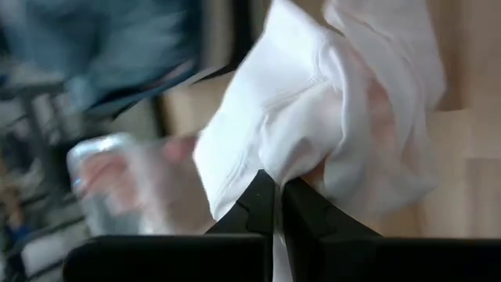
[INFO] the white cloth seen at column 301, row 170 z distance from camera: 94 millimeters
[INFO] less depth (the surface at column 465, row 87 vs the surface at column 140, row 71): The surface at column 465, row 87
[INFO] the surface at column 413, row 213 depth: 235 millimeters
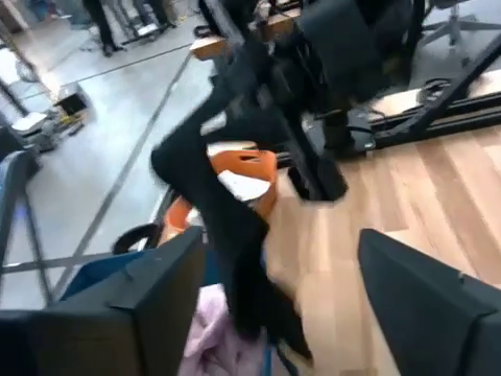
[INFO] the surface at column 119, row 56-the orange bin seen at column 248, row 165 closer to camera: The orange bin seen at column 248, row 165
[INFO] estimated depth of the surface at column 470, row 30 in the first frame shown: 185 millimeters
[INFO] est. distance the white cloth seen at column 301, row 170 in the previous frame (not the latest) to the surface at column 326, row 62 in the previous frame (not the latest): 44 millimeters
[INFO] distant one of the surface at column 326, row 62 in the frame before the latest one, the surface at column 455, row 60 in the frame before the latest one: The surface at column 455, row 60 in the frame before the latest one
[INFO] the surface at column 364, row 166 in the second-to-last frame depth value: 103 millimeters
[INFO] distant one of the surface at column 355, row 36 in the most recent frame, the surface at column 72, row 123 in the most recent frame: The surface at column 72, row 123 in the most recent frame
